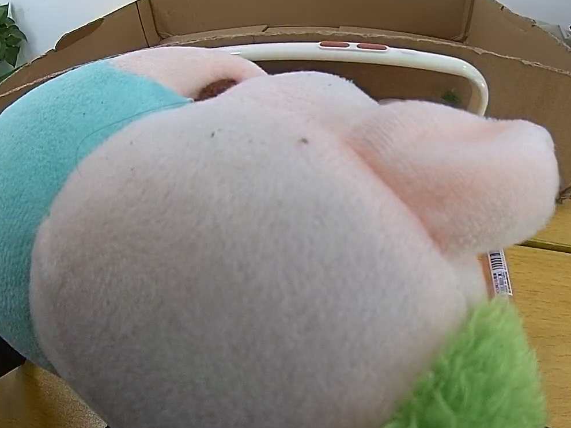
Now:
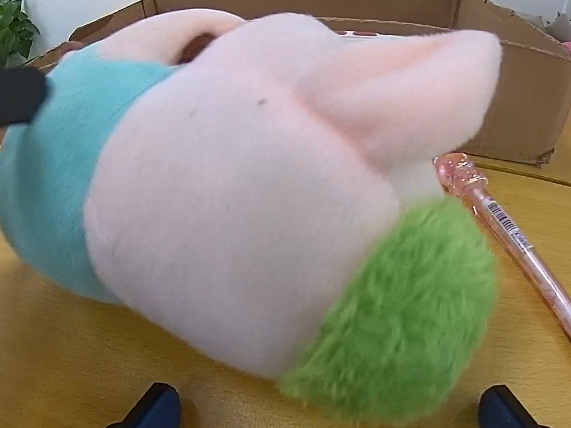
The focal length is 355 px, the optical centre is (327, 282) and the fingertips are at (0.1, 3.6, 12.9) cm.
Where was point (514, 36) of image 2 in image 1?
[543, 56]
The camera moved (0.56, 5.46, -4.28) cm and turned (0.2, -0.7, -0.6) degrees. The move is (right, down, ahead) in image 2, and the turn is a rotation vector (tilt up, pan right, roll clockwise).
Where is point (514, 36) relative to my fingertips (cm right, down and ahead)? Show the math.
Match in image 1: (543, 56)
Lens distortion: too large to triangulate
Estimated depth: about 18.9 cm
Right of the camera: about 13.9 cm
Down from the camera: about -18.4 cm
From the fingertips = (right, down, depth) - fingertips = (13.9, -18.4, 18.9) - (0.1, 3.6, 12.9) = (13.8, -22.0, 6.0) cm
Between the fingers? no
